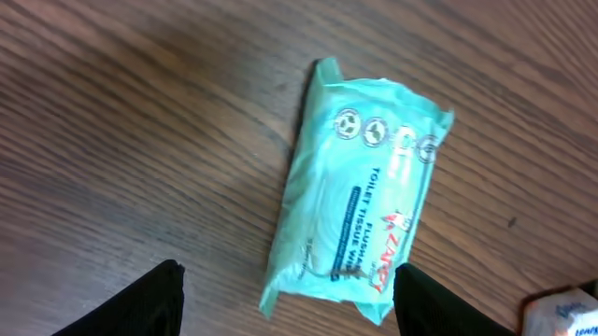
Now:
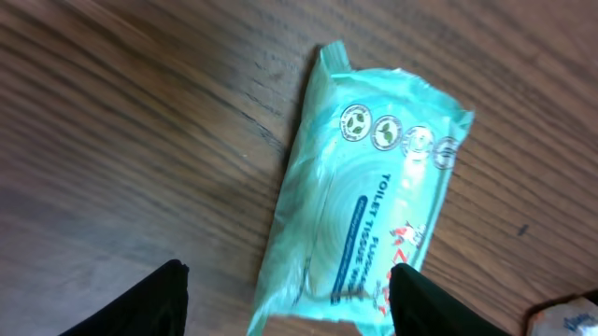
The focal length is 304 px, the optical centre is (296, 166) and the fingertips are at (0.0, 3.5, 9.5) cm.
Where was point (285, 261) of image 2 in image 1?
[290, 242]
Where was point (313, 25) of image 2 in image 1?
[311, 44]
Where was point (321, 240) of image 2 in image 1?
[321, 223]
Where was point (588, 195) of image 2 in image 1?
[573, 189]
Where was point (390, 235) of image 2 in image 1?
[382, 221]
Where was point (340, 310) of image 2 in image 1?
[341, 289]
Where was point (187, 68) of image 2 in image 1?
[208, 82]
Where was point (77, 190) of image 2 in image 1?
[119, 183]
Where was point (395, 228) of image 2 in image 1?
[386, 214]
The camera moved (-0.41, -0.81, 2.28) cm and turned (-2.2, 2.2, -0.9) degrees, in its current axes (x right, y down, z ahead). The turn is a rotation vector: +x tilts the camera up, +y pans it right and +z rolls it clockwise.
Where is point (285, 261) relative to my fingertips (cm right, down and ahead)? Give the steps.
Match in image 1: (290, 242)
Lens distortion: small
Corrected for the turn = (290, 242) rotated by (2.2, -2.2, 0.9) degrees = (277, 230)
Disparity in y = 230 − 261 = -31 px
Pixels from centre = 230 − 166 = 64 px
Depth = (focal length × move down − pixels from centre × move ahead) / disparity = (304 × (-0.81) − 64 × 2.28) / (-31) = (-246.24 − 145.92) / (-31) = -392.16 / (-31) = 12.7 cm
Right of the camera = (x − centre x) × depth / focal length = (285 − 296) × 12.7 / 304 = -0.5 cm
Down from the camera = (y − centre y) × depth / focal length = (261 − 166) × 12.7 / 304 = 4.0 cm
From the fingertips = (right, down, depth) − fingertips = (-0.5, 4.0, 12.7) − (0.0, 3.5, 9.5) = (-0.5, 0.5, 3.2) cm
Between the fingers? no
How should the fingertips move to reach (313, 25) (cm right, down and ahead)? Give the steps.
Match in image 1: (311, 44)
Lens distortion: small, but the point shifts too little to triangulate reliably
Depth ≈ 12.4 cm
Right of the camera = (x − centre x) × depth / focal length = (313 − 296) × 12.4 / 304 = 0.7 cm
Down from the camera = (y − centre y) × depth / focal length = (25 − 166) × 12.4 / 304 = -5.8 cm
From the fingertips = (right, down, depth) − fingertips = (0.7, -5.8, 12.4) − (0.0, 3.5, 9.5) = (0.7, -9.3, 2.9) cm
Between the fingers? no
